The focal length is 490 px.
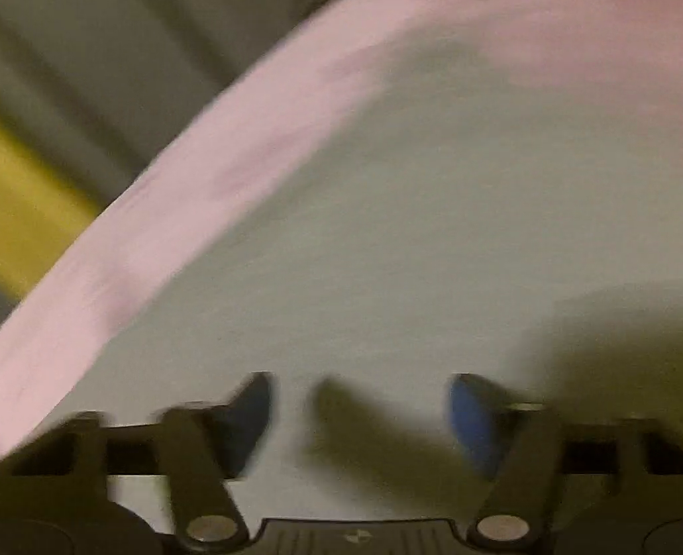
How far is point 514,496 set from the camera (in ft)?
0.213

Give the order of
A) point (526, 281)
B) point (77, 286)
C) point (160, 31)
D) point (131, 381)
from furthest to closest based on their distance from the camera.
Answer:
point (160, 31), point (77, 286), point (131, 381), point (526, 281)

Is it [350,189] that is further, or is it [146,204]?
[146,204]

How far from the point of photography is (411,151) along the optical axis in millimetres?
266

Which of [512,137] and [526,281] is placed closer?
[526,281]

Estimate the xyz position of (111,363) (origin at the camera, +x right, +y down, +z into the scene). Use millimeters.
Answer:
(-147, 55, 289)

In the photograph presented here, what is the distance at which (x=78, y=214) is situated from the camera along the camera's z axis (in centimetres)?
102.2

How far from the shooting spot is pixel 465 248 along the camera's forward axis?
0.215 meters

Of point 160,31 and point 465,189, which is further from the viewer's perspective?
point 160,31

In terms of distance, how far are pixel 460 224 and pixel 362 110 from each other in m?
0.128

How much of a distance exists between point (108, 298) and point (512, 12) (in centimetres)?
35.7

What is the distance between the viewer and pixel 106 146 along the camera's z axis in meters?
1.022

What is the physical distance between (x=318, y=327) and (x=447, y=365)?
0.067 m

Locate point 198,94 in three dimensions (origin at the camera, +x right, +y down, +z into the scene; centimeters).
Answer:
(-33.6, -42.3, 106.7)

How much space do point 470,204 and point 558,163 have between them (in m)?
0.048

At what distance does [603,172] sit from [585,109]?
0.048m

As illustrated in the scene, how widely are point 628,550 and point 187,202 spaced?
34.9 centimetres

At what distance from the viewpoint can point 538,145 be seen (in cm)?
22.9

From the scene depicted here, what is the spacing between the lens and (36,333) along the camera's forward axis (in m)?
0.370

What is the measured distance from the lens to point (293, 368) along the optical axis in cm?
22.3

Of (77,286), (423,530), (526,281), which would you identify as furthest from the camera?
(77,286)

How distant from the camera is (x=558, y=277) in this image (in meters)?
0.185

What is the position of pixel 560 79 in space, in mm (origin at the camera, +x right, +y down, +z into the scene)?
(124, -113, 248)
